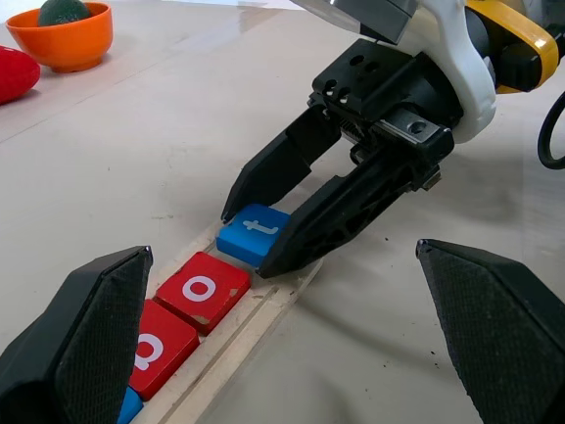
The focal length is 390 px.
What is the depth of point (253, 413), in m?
0.133
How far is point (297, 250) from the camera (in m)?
0.158
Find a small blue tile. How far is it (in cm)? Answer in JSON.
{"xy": [132, 403], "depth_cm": 12.9}
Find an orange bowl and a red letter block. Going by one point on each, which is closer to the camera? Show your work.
Orange bowl: at (73, 46), depth ≈ 38.6 cm
Red letter block: at (207, 288), depth ≈ 16.5 cm
Depths: 16.5 < 38.6
Closer to the camera: red letter block
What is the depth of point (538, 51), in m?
0.146
